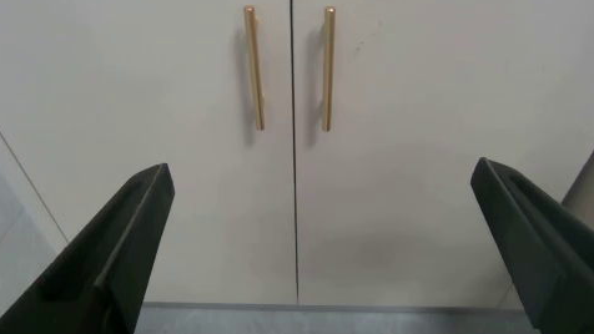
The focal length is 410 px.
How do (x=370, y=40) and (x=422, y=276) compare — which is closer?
(x=370, y=40)

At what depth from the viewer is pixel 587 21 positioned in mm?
419

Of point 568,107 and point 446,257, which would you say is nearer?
point 568,107

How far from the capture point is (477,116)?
498 millimetres

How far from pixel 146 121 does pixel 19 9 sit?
169mm

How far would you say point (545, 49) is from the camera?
0.440 metres

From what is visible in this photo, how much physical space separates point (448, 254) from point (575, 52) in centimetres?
36.5

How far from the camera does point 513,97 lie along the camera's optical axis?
48.1 centimetres

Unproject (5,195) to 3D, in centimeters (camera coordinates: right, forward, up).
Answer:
(-43.5, 58.8, -4.2)

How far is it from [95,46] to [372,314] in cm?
75.4

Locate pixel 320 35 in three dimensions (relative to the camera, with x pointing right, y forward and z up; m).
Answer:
(0.023, 0.430, 0.137)

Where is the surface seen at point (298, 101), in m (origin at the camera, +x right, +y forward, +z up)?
(0.001, 0.486, 0.078)

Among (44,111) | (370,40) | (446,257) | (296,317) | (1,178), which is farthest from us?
(296,317)

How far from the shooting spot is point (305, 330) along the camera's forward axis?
86.0cm

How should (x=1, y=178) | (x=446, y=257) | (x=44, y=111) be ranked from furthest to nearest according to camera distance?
1. (x=446, y=257)
2. (x=1, y=178)
3. (x=44, y=111)

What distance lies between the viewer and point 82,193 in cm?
59.7

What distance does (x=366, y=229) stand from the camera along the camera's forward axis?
641mm

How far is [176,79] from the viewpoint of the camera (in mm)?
468

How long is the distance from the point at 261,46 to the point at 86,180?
0.334 meters

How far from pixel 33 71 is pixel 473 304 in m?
0.819

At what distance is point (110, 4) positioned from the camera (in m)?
0.413

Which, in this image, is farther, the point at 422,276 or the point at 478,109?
the point at 422,276

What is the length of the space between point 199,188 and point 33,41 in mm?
265
